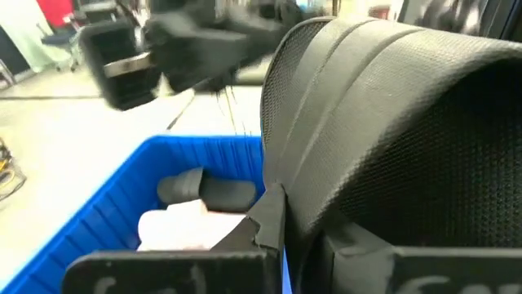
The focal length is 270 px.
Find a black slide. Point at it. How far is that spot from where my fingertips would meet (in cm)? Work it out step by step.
Where the fingertips would meet: pixel (287, 195), depth ≈ 11.0 cm
Black slide: pixel (227, 195), depth ≈ 58.2 cm
Forward = object depth − fingertip depth = 58.2 − 11.0 = 47.2 cm
Right of the fingertips ≈ -9.0 cm
Down from the fingertips ≈ 8.2 cm
Total distance = √(forward² + right² + down²) = √(47.2² + (-9.0)² + 8.2²) = 48.7 cm
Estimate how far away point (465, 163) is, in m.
0.122
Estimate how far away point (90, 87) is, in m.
3.726
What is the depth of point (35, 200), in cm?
203.2
